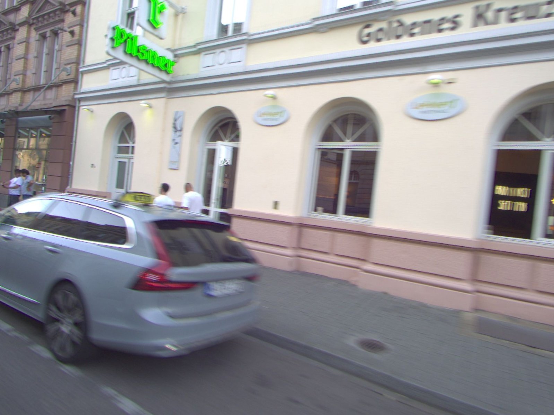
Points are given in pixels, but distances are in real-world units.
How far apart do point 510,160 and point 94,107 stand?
13.9 metres

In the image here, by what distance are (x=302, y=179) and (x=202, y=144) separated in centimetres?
353

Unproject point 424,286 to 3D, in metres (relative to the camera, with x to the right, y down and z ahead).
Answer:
(2.67, 1.37, 6.11)

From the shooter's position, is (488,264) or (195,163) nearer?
(488,264)

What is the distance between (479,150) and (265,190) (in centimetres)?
444

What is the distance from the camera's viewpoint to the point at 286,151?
25.9 feet

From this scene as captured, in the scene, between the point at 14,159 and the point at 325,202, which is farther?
the point at 325,202

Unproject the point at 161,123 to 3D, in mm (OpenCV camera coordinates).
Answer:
(-3413, -2371, 10161)

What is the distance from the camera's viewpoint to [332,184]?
18486 mm

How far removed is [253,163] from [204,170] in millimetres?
2140

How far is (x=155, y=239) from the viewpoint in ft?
9.58

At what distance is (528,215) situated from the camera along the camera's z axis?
413 inches

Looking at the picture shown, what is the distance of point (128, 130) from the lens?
481 inches

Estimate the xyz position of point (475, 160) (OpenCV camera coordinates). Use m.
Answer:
(3.44, -0.78, 5.92)

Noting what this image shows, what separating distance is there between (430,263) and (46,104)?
48.5 feet

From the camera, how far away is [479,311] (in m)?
5.81

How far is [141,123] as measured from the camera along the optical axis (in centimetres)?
1059

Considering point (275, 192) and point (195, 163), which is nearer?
point (275, 192)

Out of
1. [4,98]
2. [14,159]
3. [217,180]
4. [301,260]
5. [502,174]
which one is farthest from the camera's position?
[4,98]

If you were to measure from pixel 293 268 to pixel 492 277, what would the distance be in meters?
3.83

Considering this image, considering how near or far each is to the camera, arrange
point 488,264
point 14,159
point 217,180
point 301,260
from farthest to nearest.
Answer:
1. point 14,159
2. point 217,180
3. point 301,260
4. point 488,264

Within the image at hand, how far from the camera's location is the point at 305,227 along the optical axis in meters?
7.91

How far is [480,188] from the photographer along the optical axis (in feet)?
19.3
